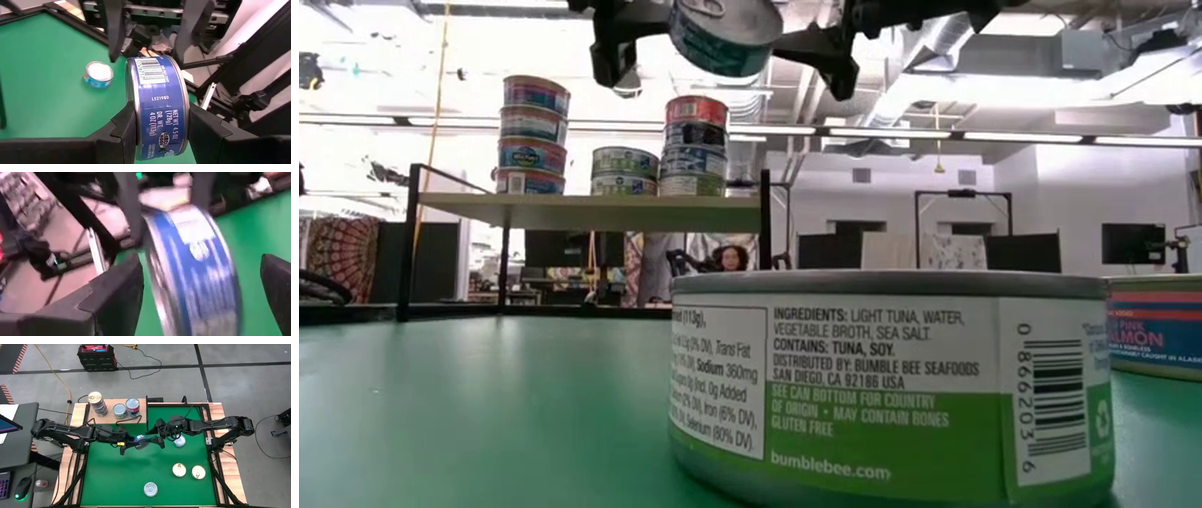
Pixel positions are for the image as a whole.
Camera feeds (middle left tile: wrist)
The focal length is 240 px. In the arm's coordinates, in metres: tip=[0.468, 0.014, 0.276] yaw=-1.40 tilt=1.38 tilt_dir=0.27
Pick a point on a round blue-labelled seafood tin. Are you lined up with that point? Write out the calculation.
Round blue-labelled seafood tin: pixel (193, 275)
Spot straight below the gripper: (210, 271)
Gap right in the image ≈ -0.008 m
Gap up in the image ≈ -0.002 m
Image right, in the arm's axes = (cos(yaw), sin(yaw)) = (cos(-1.40), sin(-1.40)) = (0.170, -0.985)
Image up, in the arm's axes = (-sin(yaw), cos(yaw)) = (0.985, 0.170)
Move = gap right · image right + gap up · image up = -0.008 · (0.170, -0.985) + (-0.002) · (0.985, 0.170) = (-0.003, 0.008) m
Goal = tip + move = (0.468, 0.014) + (-0.003, 0.008) = (0.465, 0.022) m
Length of the move = √((-0.003)² + 0.008²) = 0.009 m
Lined up (within 0.02 m)? 0.009 < 0.02, so yes
